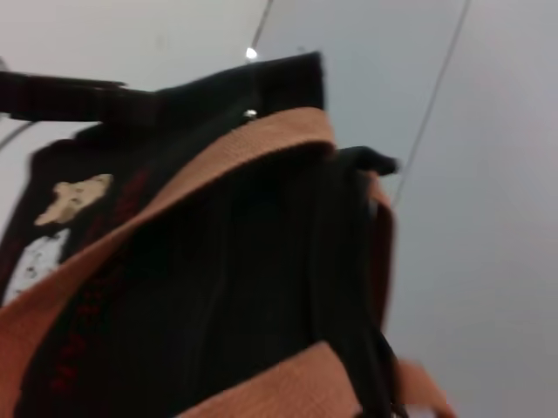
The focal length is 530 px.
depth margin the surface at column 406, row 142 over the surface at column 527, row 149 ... 125mm
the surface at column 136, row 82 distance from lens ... 859mm
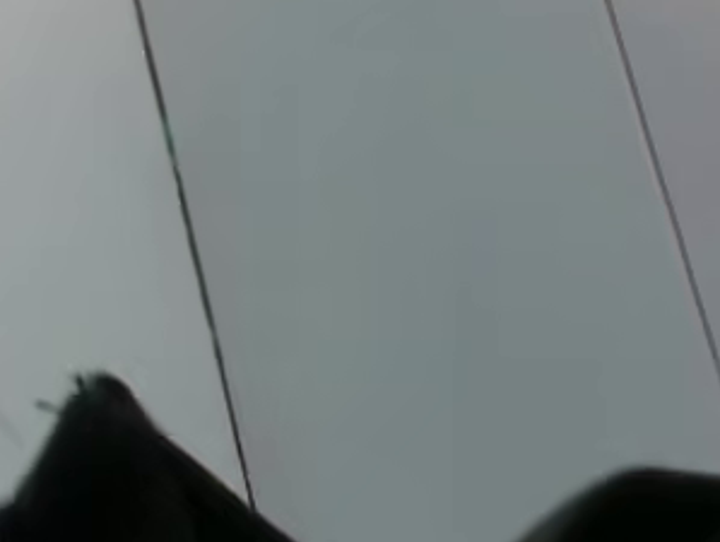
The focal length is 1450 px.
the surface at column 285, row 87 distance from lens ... 944mm
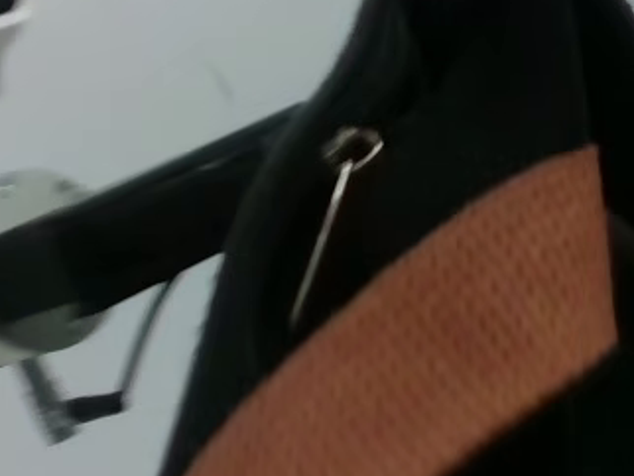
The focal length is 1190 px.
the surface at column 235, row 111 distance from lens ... 917mm
